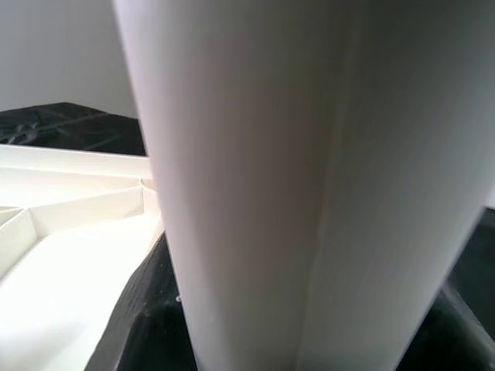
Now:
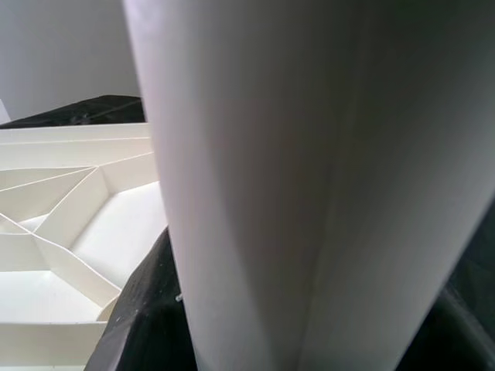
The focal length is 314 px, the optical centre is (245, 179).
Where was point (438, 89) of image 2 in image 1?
out of view
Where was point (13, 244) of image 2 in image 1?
out of view
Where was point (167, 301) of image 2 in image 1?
on the gripper
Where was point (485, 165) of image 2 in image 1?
out of view
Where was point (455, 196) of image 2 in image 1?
out of view
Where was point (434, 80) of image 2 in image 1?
out of view
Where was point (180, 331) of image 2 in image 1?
on the gripper
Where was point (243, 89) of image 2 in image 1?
out of view
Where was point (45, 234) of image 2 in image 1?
out of view
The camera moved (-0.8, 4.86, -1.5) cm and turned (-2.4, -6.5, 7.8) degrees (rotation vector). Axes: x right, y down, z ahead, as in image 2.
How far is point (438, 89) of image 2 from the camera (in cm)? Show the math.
Match in image 1: out of view, so can't triangulate
Estimated depth ~ 4.1 cm
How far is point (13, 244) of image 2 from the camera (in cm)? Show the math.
Match in image 1: out of view, so can't triangulate
Estimated depth ~ 23.6 cm
